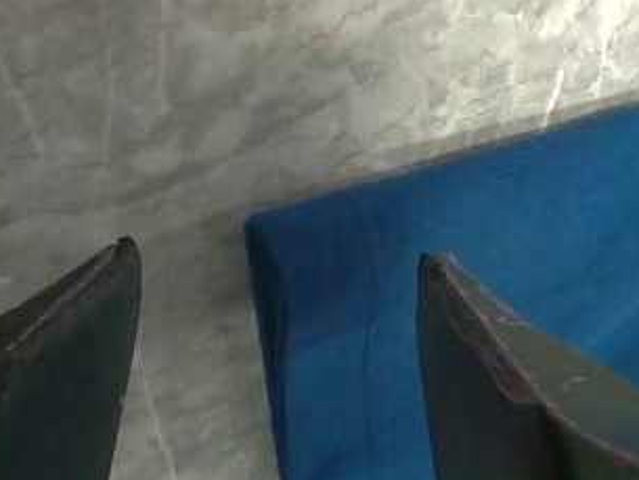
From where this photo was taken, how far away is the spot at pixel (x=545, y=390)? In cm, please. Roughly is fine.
I'd say 9 centimeters.
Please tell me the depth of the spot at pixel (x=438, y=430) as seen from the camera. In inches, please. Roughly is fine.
5 inches.
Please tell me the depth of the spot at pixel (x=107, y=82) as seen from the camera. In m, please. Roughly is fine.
0.15 meters from the camera.
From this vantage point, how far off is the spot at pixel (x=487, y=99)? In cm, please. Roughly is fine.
18 centimeters, roughly.
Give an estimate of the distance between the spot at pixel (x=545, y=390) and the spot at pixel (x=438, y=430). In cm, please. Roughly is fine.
About 4 centimeters apart.
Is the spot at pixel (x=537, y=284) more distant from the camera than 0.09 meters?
yes
